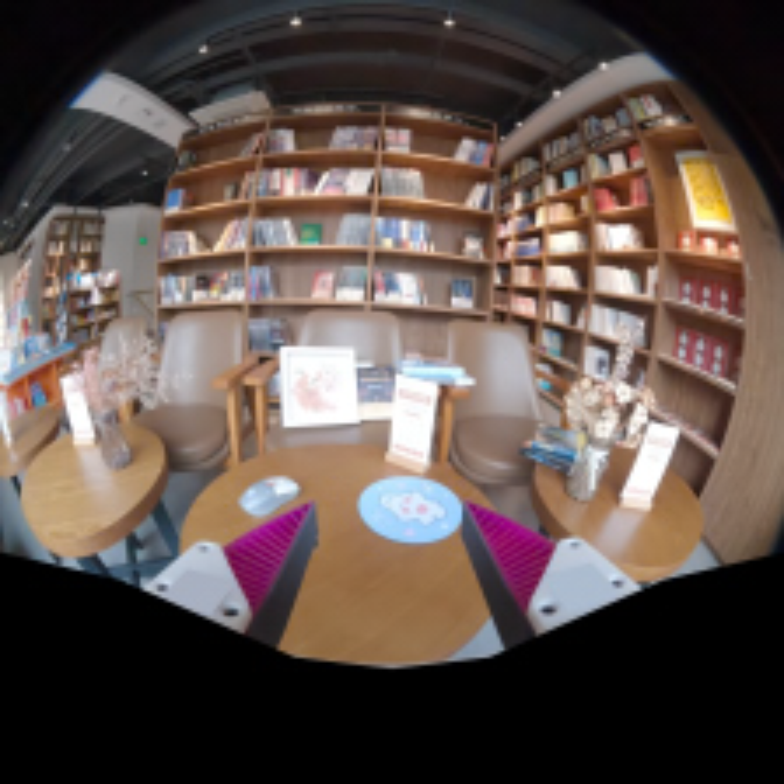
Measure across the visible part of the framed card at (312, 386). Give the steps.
True size ≈ 27.1 cm
Opposite edges: (281, 386), (355, 386)
Size in the image = 355 - 281 = 74 px
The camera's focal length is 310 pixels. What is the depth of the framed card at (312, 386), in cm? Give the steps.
Depth = focal length · true size / size in the image = 310 · 27.1 / 74 = 113.5 cm
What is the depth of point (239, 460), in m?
1.018
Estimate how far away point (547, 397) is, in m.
3.018
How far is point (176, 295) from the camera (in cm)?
184.7
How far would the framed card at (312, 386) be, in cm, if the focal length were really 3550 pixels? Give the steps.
Depth = focal length · true size / size in the image = 3550 · 27.1 / 74 = 1300.1 cm
